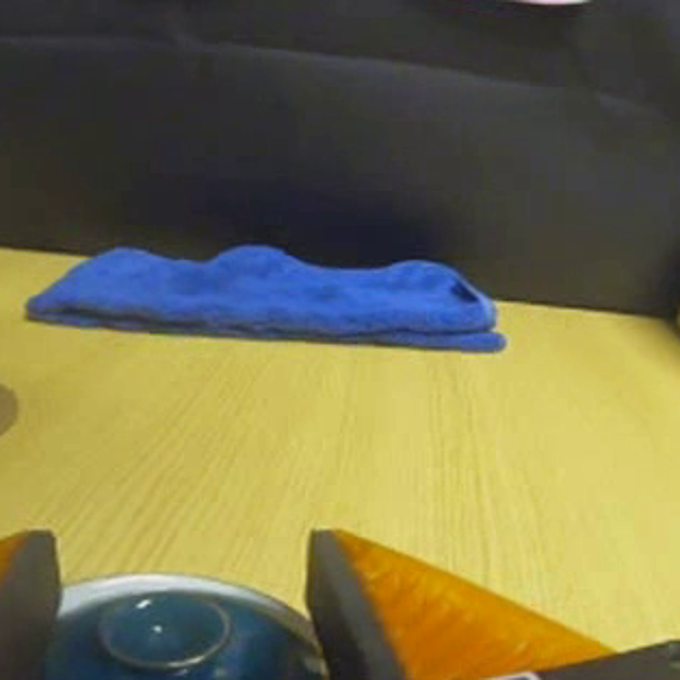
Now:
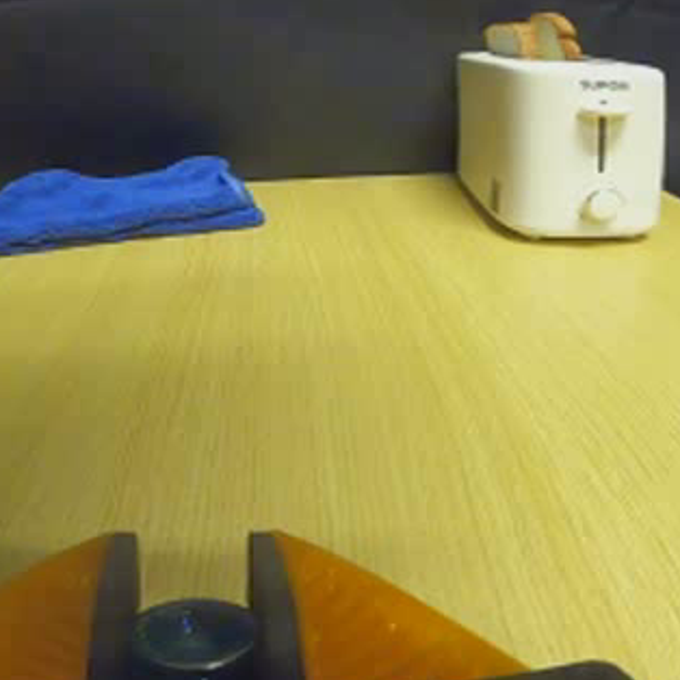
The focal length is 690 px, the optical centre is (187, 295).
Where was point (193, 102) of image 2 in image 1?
[435, 198]
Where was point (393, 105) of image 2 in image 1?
[631, 237]
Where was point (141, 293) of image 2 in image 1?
[408, 410]
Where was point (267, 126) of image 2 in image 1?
[500, 238]
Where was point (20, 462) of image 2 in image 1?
hidden
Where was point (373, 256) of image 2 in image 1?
[641, 406]
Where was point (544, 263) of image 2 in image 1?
out of view
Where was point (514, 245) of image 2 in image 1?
out of view
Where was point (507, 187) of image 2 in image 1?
out of view
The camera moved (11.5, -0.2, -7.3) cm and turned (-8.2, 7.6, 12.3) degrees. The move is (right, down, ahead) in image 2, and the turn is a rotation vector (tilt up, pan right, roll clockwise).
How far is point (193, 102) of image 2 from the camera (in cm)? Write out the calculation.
Same point in image 1: (435, 198)
Lens distortion: too large to triangulate
Estimated depth ≈ 63.9 cm
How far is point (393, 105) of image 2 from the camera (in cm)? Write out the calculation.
Same point in image 1: (631, 237)
Lens distortion: too large to triangulate
Estimated depth ≈ 64.0 cm
